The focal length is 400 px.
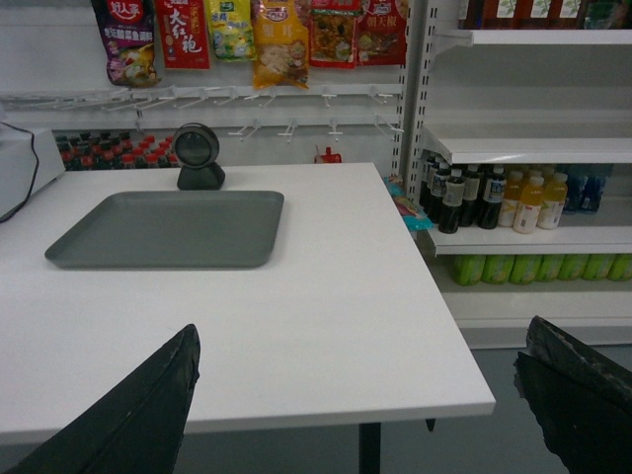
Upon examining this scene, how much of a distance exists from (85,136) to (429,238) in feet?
3.885

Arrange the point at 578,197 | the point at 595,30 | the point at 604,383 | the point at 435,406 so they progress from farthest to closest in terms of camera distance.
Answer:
the point at 578,197 → the point at 595,30 → the point at 435,406 → the point at 604,383

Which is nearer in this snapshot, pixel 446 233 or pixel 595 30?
pixel 595 30

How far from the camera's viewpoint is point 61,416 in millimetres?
367

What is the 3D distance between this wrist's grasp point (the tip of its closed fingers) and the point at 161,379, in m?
0.047

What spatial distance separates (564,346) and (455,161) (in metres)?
1.071

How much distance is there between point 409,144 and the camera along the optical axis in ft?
4.676

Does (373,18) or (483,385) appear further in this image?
(373,18)

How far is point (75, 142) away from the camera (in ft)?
4.166

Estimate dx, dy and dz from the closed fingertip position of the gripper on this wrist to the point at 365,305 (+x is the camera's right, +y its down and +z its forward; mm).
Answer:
(44, 55, 408)

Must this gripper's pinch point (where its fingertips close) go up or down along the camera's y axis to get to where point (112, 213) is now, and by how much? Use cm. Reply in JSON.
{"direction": "up", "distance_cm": 8.1}

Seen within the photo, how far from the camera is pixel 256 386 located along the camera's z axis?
1.297 ft

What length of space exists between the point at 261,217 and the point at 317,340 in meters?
0.326

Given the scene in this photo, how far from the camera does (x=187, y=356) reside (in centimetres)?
9.0

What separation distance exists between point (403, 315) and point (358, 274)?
0.103 meters

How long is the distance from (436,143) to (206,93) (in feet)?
2.457

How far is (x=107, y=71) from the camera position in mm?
1224

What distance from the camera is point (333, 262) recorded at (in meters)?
0.595

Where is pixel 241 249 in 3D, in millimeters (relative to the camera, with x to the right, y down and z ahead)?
(-130, 7, 625)

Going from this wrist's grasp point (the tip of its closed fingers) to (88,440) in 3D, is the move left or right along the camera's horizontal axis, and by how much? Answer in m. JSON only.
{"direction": "left", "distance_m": 0.047}

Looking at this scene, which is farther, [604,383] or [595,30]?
[595,30]

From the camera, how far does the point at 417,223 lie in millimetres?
1173

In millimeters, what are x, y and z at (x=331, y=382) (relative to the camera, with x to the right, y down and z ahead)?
(7, 140, 399)

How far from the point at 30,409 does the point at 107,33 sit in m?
1.176

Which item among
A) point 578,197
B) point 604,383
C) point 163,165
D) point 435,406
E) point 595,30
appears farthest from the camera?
point 578,197

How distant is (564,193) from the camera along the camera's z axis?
4.116 ft

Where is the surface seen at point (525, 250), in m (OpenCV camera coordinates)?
(0.631, 0.018, 1.238)
